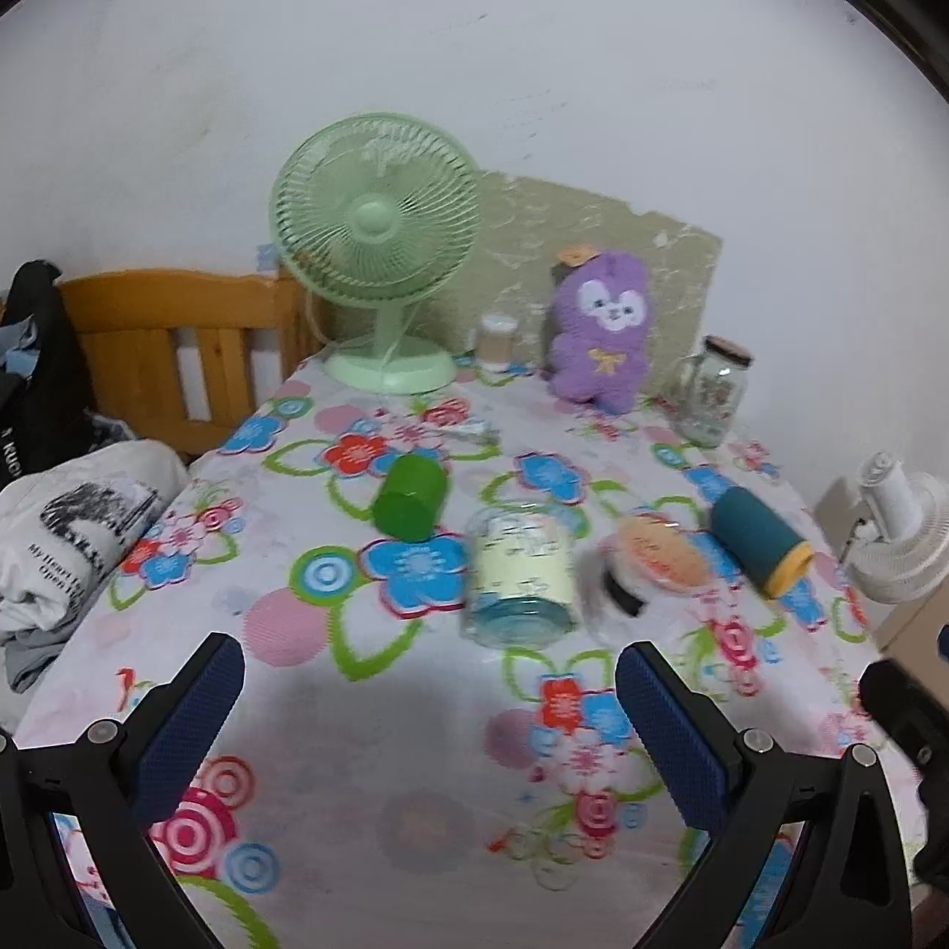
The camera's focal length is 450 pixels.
Prompt: I need to know whether the green cup is narrow enough for fingers that open to 10 centimeters. Is it? (yes/no)
Response: Yes

Prompt: Would the gripper, opening to 4.7 centimeters, be wide enough for the pale yellow label? (yes/no)
Response: No

